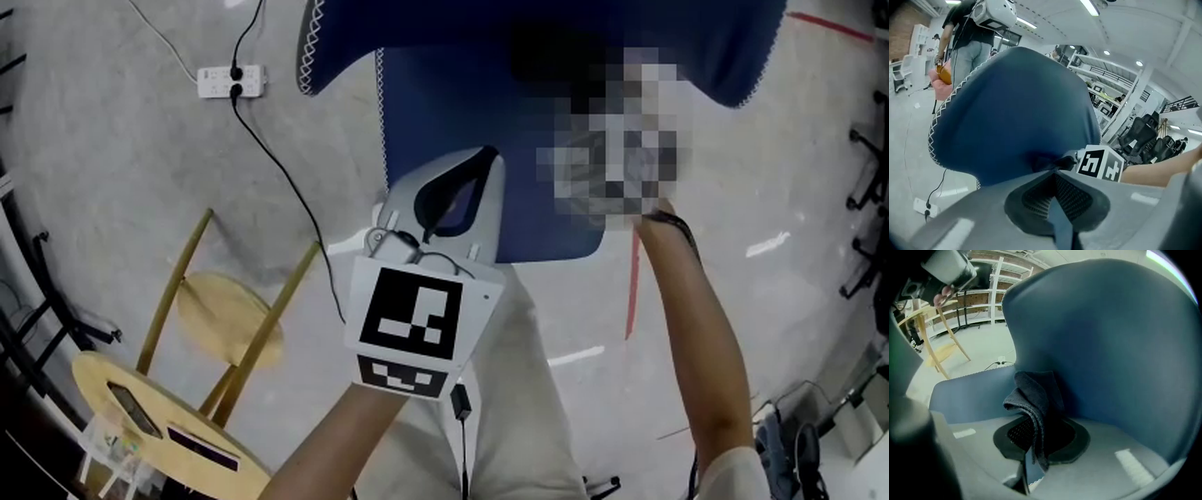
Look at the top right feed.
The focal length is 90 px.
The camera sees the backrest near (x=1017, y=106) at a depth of 6.3 inches.
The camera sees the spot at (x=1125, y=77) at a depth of 60.9 inches.
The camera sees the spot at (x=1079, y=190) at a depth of 2.7 inches.
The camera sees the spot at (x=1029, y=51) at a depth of 5.7 inches.
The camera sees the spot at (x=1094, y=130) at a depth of 11.1 inches.
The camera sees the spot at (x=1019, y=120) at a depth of 6.8 inches.
